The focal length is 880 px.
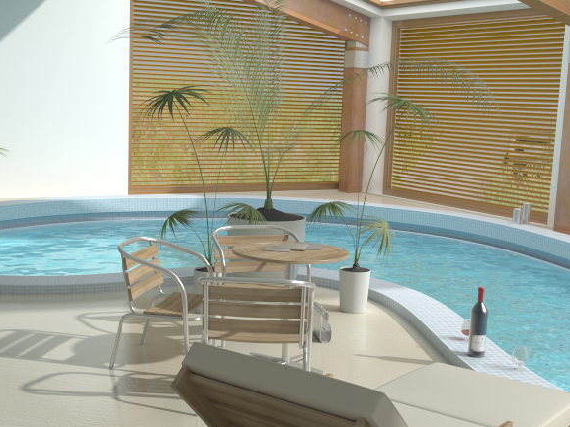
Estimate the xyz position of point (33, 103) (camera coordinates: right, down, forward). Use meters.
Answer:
(-3.70, -1.62, 12.85)

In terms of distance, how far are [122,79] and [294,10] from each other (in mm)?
3143

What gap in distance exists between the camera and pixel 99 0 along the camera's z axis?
1317 centimetres

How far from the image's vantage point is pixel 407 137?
605 inches

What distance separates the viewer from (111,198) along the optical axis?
12855 millimetres

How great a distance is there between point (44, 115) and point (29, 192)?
3.83ft

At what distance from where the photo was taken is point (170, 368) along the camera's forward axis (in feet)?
17.1

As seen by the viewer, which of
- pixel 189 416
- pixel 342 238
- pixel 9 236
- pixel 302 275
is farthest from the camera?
pixel 342 238

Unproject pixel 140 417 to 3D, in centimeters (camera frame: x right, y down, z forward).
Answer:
(-73, 104, 439)

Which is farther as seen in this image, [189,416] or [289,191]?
[289,191]

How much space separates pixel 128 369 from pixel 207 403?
8.25 feet

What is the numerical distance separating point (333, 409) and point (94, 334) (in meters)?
3.81

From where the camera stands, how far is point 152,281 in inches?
215

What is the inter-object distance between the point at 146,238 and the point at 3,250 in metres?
5.24

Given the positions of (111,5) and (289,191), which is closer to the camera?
(111,5)

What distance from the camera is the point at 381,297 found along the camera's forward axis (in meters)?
7.14

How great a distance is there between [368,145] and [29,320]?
10.1 meters

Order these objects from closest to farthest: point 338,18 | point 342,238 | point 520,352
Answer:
point 520,352, point 342,238, point 338,18

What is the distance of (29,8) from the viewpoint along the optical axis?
41.5 ft

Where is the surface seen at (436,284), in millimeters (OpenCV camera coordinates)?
(1592, 752, 9256)

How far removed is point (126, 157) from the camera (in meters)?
13.7

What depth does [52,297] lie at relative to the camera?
689 centimetres

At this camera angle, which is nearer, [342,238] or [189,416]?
[189,416]
